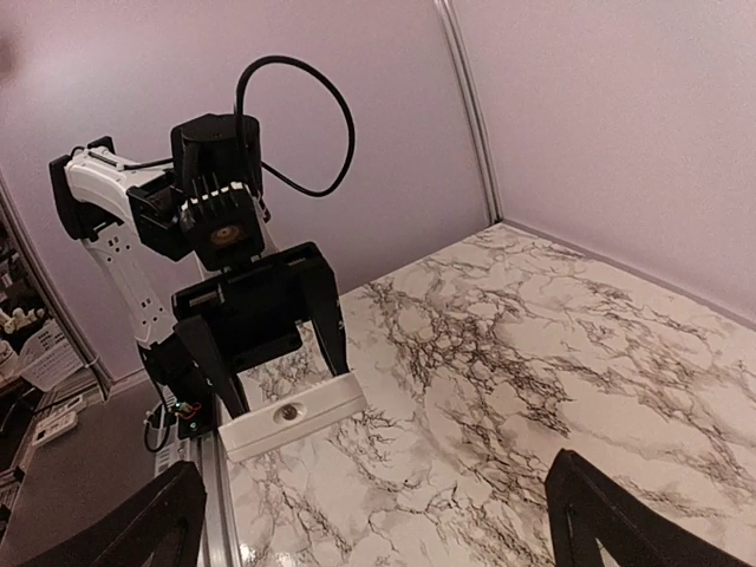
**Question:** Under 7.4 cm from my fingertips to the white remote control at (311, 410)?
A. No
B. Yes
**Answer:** B

